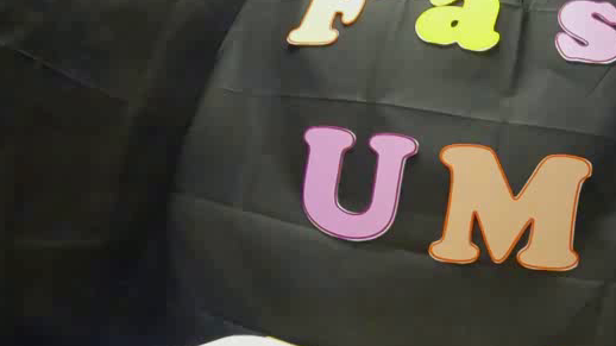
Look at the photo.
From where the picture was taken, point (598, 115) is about 63.6 centimeters away.
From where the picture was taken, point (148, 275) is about 104.1 centimeters away.
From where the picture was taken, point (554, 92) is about 70.1 centimeters away.
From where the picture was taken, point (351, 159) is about 89.6 centimeters away.
